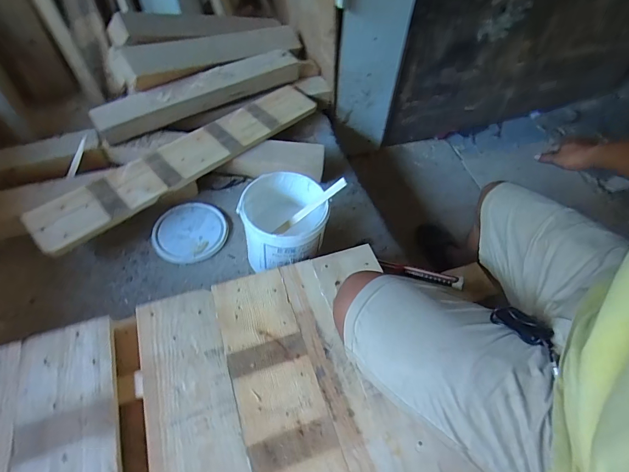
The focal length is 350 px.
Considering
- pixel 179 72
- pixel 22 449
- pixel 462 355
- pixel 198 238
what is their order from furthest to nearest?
pixel 179 72, pixel 198 238, pixel 22 449, pixel 462 355

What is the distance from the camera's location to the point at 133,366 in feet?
1.974

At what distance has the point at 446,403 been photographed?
0.428 m

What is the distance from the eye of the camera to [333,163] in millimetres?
1088

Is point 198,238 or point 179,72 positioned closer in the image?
point 198,238

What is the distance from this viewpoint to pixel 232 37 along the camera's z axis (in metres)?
1.214

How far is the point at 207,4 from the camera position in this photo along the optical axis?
135.5cm

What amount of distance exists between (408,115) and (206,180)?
0.938m

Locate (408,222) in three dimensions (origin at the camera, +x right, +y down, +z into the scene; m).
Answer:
(0.348, -0.050, 1.318)

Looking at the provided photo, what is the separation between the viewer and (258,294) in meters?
0.672

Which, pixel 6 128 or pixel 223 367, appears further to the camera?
pixel 6 128

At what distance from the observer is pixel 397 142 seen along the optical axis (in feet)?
5.302

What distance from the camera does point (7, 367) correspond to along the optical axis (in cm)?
56.9

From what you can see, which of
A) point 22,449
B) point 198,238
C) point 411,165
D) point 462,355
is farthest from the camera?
point 411,165

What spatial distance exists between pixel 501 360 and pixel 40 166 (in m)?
1.130

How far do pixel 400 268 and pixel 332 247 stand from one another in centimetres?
19.0

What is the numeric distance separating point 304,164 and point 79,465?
80.9 centimetres

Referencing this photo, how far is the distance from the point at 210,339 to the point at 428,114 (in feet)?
4.553

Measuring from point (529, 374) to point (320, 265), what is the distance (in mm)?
400

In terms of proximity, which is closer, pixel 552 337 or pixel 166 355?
pixel 552 337

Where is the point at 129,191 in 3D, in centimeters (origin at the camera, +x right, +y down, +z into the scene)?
(-45.2, -10.8, 86.6)

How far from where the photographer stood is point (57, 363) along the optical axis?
0.576 metres

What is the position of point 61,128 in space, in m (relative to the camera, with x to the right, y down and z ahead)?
(-0.874, -0.372, 1.224)
